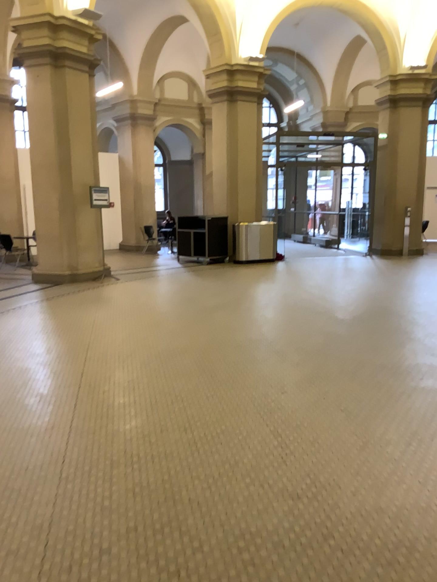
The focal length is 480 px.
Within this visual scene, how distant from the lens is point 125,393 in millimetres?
3818

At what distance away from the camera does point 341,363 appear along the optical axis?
4418mm

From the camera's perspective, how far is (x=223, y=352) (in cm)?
479

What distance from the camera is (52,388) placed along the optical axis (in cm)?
390

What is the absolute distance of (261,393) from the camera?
12.4 feet

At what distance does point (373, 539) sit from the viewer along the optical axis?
2154mm

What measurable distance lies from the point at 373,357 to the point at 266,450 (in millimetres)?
2067

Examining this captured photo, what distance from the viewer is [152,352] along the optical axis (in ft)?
15.7

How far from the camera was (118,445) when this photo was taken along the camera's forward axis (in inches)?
118

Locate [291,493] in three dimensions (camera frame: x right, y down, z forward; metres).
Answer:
(0.37, 1.06, 2.49)

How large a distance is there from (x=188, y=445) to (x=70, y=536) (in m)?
0.95

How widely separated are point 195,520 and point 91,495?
0.59 meters

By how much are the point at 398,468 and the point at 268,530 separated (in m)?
0.94

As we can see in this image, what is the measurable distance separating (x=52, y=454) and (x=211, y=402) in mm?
1201

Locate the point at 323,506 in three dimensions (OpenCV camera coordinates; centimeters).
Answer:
(51, 108, 238)

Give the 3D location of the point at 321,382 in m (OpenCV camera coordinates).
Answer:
(0.84, 0.77, 4.00)

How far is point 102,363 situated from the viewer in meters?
4.47
